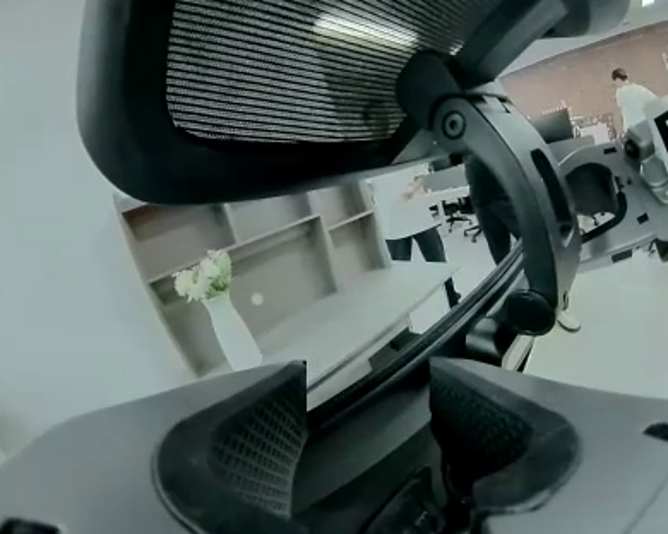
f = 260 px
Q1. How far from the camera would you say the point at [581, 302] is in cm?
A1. 126.3

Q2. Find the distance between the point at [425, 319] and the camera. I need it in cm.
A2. 87.8

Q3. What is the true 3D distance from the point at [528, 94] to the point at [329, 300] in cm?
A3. 570.2

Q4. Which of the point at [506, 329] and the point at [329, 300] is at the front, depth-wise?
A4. point at [506, 329]

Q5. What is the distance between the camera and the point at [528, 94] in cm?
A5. 353.6

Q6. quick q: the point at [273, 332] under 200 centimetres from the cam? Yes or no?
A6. yes

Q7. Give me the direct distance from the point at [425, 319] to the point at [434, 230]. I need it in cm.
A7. 98.4

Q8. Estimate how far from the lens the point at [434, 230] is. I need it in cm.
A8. 167.8

